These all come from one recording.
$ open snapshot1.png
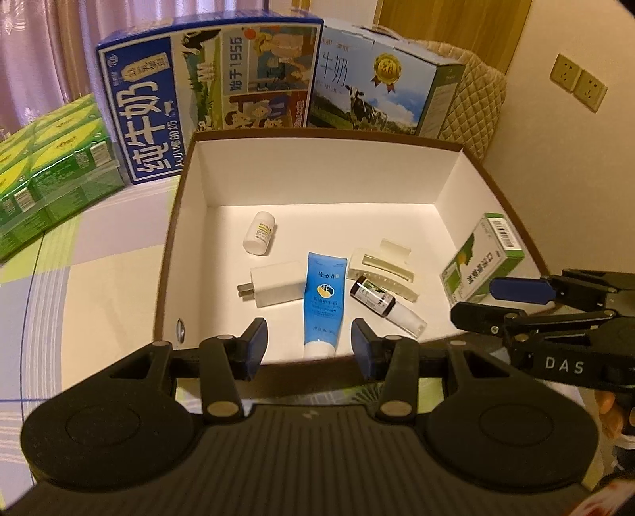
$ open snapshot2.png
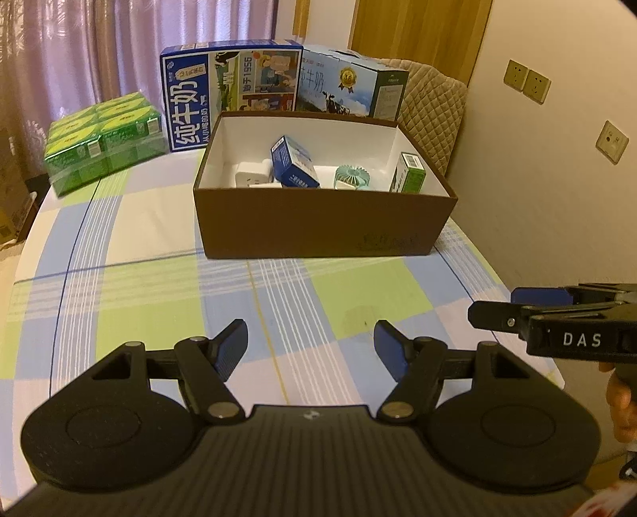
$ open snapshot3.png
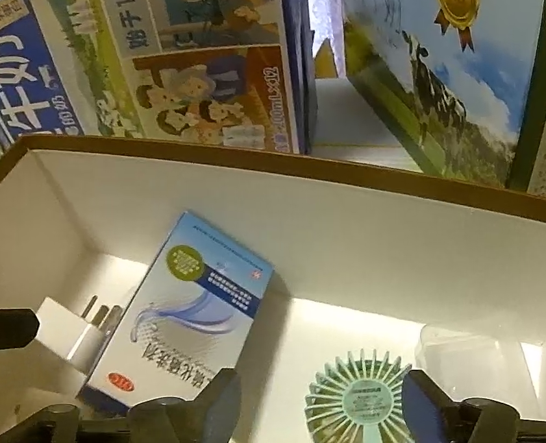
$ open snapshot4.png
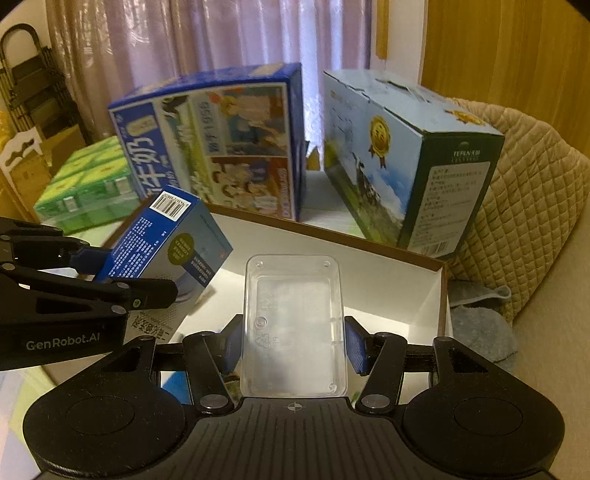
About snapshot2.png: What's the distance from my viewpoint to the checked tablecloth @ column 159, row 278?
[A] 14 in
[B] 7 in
[A] 14 in
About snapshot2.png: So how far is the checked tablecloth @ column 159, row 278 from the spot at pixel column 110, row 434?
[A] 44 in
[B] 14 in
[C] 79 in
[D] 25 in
[B] 14 in
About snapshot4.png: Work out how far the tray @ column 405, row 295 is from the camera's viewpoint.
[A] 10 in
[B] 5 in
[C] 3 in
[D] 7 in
[A] 10 in
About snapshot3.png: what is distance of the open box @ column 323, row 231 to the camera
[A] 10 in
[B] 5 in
[A] 10 in
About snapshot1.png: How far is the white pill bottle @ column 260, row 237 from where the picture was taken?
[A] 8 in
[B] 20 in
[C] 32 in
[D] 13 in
[D] 13 in
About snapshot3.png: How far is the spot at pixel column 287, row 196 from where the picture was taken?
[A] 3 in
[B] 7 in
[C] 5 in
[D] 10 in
[D] 10 in
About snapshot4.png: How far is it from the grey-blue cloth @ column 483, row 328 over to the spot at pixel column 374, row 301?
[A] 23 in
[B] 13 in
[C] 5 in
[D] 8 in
[B] 13 in
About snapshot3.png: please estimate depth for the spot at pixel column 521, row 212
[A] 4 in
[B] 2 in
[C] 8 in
[C] 8 in
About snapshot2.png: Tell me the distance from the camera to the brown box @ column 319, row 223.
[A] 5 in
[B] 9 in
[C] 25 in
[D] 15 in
[D] 15 in
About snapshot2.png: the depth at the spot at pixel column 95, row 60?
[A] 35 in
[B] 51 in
[A] 35 in
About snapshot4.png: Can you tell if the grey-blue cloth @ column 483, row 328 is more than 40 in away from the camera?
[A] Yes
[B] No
[B] No
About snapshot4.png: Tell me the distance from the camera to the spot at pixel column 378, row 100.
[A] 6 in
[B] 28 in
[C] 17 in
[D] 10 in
[D] 10 in
